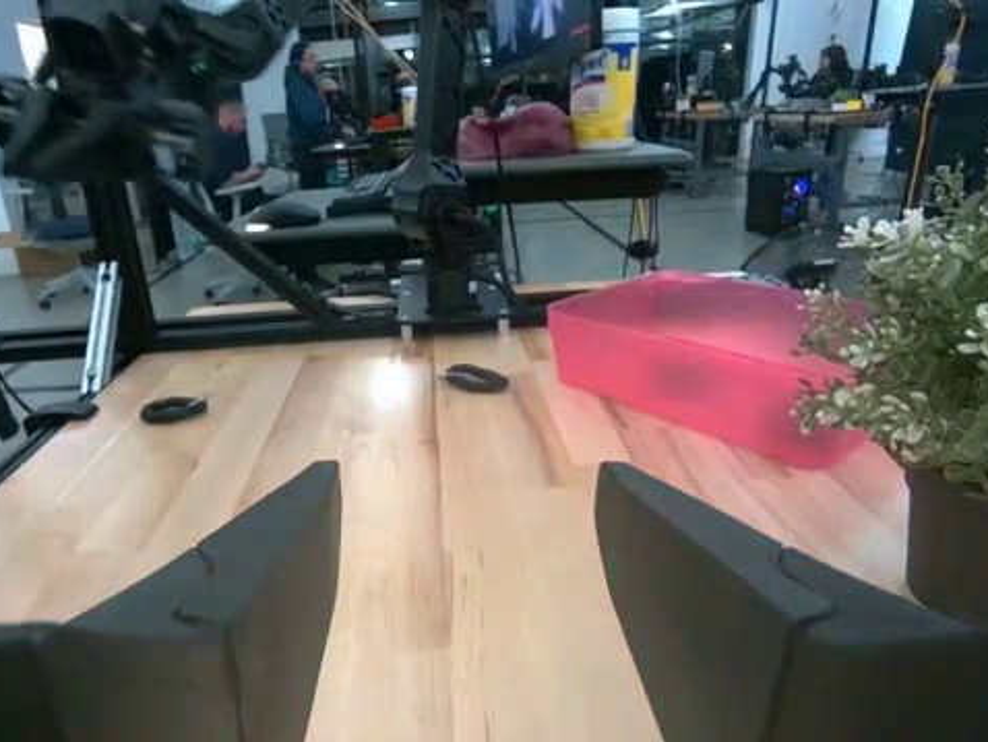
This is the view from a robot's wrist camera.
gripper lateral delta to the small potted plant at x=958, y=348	Right 18.0 centimetres
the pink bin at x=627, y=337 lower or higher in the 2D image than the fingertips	Higher
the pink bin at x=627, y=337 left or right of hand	Right
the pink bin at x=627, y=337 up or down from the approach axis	Down
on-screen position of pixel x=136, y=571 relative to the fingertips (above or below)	Below
